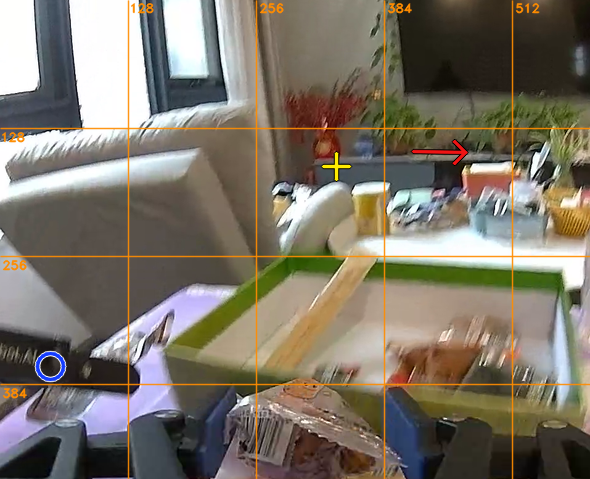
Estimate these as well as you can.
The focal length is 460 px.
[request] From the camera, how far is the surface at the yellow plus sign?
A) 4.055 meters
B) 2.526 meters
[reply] B) 2.526 meters
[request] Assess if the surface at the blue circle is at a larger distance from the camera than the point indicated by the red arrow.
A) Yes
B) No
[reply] B) No
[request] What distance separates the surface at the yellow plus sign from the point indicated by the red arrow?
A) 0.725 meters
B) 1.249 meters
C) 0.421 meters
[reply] A) 0.725 meters
